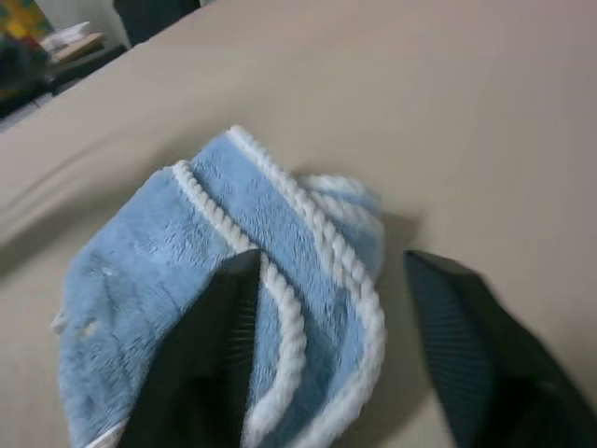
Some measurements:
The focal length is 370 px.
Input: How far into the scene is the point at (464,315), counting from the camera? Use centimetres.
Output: roughly 7.0 cm
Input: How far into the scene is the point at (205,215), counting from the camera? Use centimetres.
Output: roughly 17.7 cm
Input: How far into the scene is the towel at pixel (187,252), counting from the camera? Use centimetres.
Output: roughly 17.2 cm
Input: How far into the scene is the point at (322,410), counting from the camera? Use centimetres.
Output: roughly 11.7 cm
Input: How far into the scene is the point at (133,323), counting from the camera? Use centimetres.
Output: roughly 16.0 cm
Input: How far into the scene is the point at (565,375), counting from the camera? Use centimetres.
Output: roughly 6.3 cm
